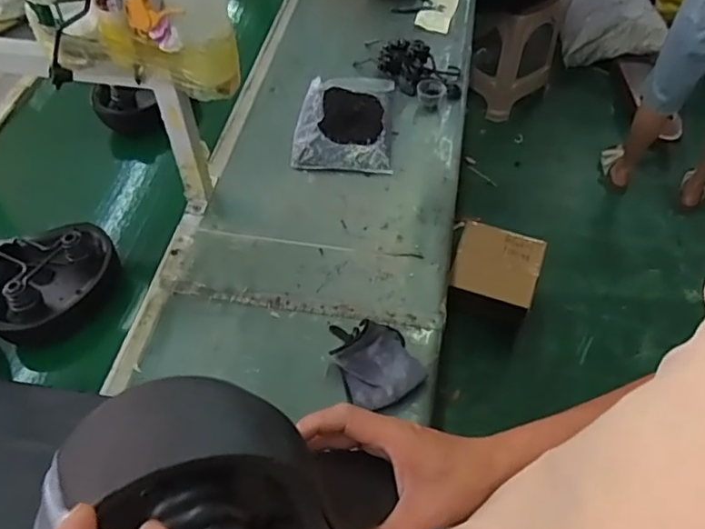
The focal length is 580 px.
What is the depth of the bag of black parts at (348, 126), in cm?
130.7
